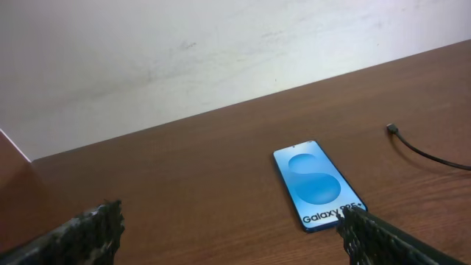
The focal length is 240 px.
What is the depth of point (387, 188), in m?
0.292
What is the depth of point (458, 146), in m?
0.319
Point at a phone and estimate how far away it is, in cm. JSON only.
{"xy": [322, 193], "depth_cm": 30.1}
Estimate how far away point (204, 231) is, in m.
0.307
